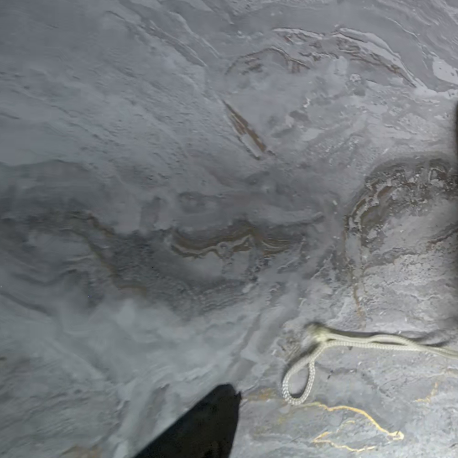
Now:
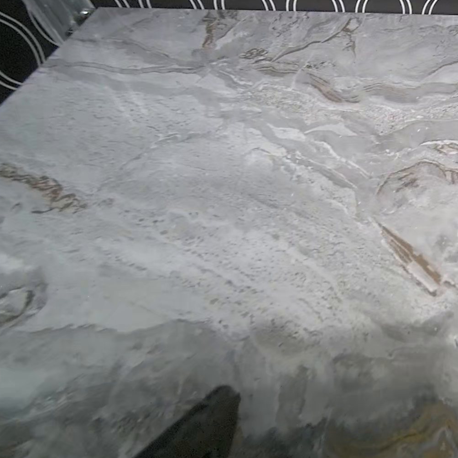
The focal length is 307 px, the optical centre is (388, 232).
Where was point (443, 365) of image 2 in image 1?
[255, 203]
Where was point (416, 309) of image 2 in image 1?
[243, 167]
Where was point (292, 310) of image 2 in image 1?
[148, 160]
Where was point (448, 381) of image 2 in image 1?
[257, 212]
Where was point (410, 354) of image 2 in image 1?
[234, 195]
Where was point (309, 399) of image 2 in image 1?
[161, 216]
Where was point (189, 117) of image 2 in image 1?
out of view
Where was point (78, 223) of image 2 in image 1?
out of view
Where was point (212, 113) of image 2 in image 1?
out of view
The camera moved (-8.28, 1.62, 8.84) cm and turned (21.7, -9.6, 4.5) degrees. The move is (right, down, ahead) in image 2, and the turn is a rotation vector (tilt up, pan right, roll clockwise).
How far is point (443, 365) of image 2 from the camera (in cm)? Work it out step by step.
Match in image 1: (255, 203)
Lens distortion: small, but non-square pixels can throw off triangulation
Depth by eye ~ 14.2 cm
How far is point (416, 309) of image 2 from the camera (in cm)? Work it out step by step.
Match in image 1: (243, 167)
Lens distortion: small, but non-square pixels can throw off triangulation
Depth by eye ~ 15.7 cm
